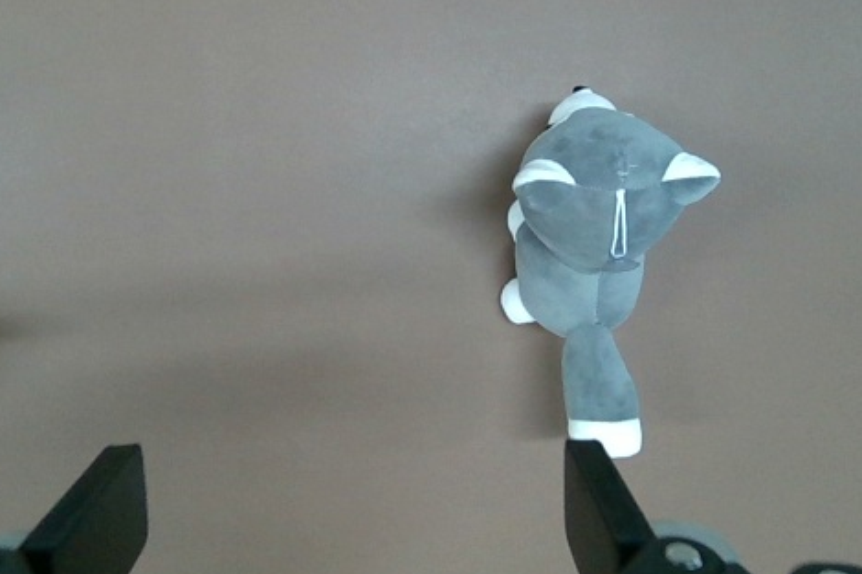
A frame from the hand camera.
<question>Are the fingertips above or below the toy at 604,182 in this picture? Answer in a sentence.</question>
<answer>The fingertips appear below the toy at 604,182 in the picture.</answer>
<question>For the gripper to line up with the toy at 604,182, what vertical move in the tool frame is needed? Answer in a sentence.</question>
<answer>In the gripper frame, the vertical correction needed to align with the toy at 604,182 is 1.2 in up.</answer>
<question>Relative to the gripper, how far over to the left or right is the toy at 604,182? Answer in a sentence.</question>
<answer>In the left-right direction, the toy at 604,182 is displaced from the claw by 5.8 in right.</answer>
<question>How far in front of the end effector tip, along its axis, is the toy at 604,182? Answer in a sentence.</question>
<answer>Measured along the approach axis, the fingertips are short of the toy at 604,182 by 12.2 in.</answer>
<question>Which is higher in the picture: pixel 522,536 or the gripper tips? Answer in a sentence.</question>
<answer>In the picture, the gripper tips appear higher than pixel 522,536.</answer>
